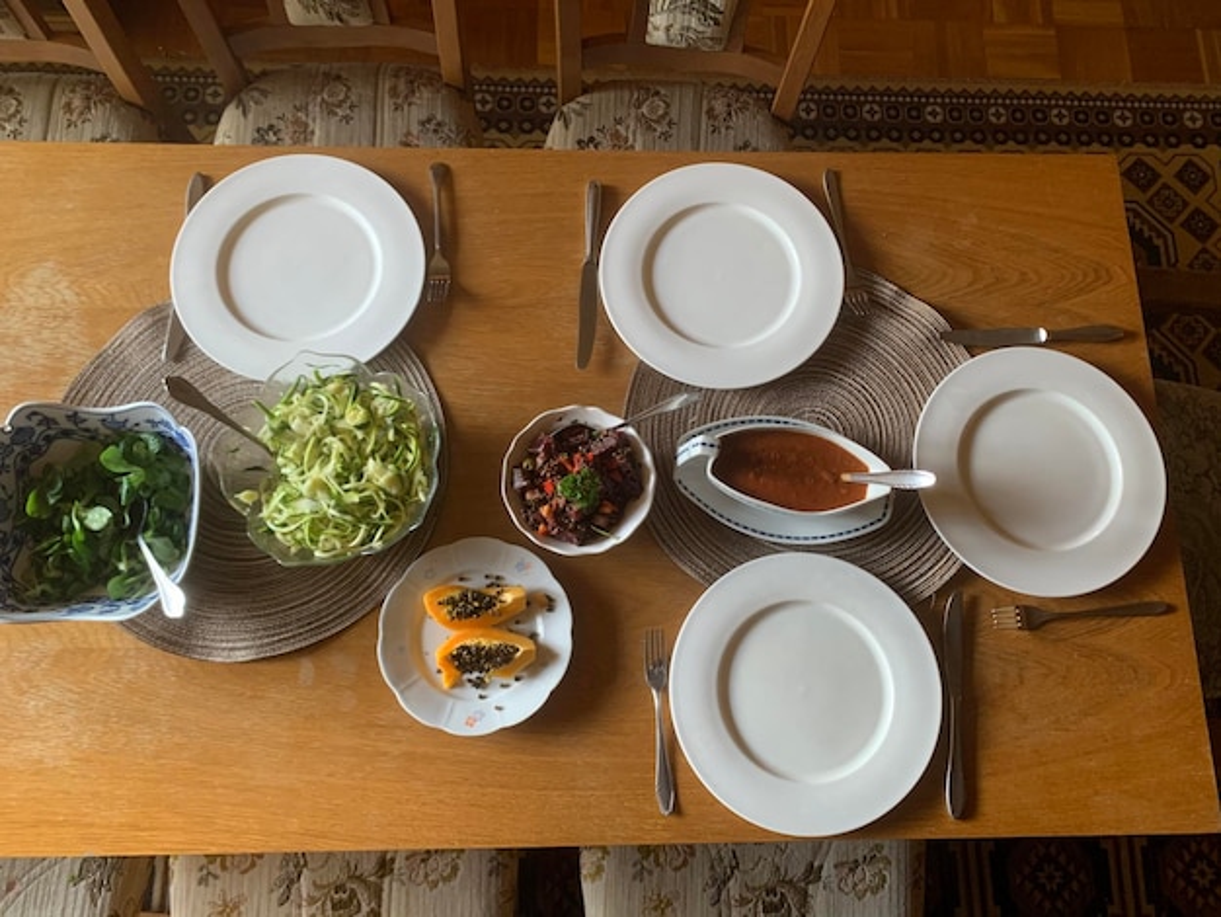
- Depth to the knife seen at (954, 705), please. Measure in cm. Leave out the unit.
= 140
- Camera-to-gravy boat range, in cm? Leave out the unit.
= 139
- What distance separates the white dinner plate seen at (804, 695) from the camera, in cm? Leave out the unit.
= 139
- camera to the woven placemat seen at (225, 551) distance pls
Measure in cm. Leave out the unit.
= 142
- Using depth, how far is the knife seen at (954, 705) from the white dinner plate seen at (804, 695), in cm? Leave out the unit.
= 15
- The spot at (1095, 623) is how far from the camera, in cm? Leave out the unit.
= 143
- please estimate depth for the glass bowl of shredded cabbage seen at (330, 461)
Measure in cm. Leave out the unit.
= 130
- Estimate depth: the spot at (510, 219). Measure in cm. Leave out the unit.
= 154
